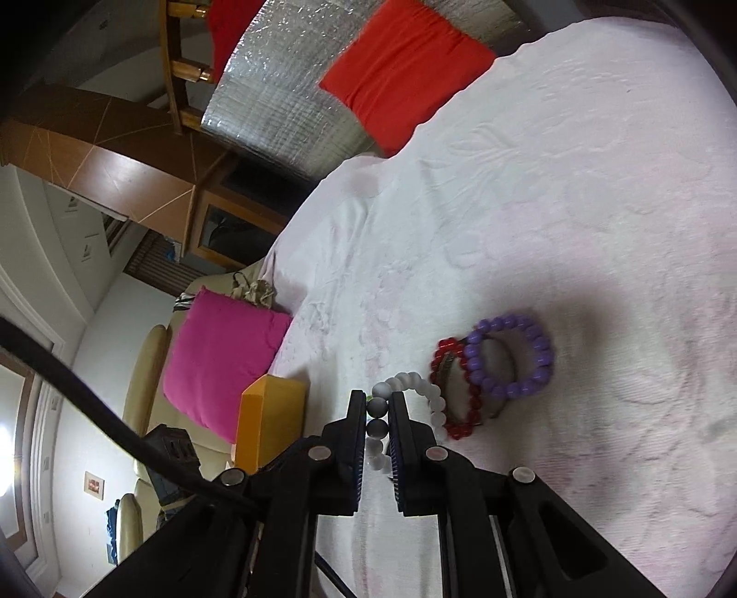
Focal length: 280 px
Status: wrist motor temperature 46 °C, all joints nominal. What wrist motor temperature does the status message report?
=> 46 °C
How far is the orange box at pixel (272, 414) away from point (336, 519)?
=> 16.7 centimeters.
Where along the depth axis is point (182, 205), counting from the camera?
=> 83.9 centimeters.
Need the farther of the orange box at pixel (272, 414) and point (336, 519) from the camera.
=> The orange box at pixel (272, 414).
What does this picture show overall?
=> A black two-fingered gripper reaches over a white cloth where several beaded bracelets lie, with cushions and furniture in the room behind.
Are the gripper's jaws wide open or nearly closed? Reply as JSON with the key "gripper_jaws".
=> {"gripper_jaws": "nearly closed"}
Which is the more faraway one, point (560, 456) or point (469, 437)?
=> Point (469, 437).
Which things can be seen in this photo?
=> Beaded bracelets, a black gripper, a white cloth, red and pink cushions, a yellow-orange box and wooden furniture.
